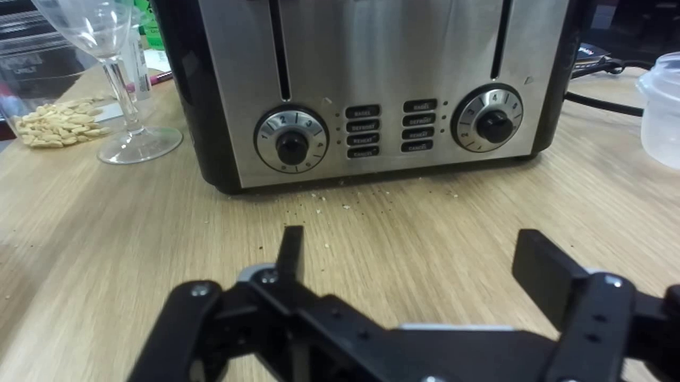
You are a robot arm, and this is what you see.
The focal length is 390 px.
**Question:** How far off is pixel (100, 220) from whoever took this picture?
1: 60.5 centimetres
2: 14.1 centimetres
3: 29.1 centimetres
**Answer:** 3: 29.1 centimetres

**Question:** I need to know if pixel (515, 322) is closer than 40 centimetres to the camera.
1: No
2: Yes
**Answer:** 2: Yes

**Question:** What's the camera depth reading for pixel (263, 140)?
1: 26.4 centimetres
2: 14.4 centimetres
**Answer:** 1: 26.4 centimetres

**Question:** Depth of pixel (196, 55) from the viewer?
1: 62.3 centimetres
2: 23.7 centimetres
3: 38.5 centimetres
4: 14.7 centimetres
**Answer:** 2: 23.7 centimetres

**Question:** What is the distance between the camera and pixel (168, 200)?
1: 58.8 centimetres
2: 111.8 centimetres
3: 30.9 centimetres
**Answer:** 3: 30.9 centimetres

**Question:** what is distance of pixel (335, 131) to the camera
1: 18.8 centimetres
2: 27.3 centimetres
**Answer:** 2: 27.3 centimetres

